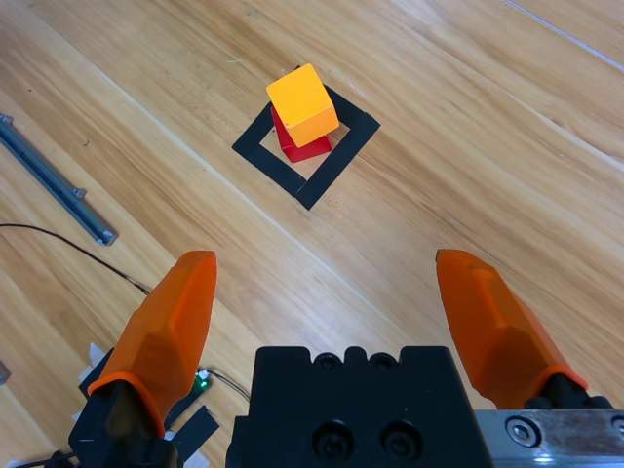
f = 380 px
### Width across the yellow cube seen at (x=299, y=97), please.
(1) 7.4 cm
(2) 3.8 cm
(2)

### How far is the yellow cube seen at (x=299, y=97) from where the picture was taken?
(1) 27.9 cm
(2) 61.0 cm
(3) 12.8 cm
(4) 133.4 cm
(1)

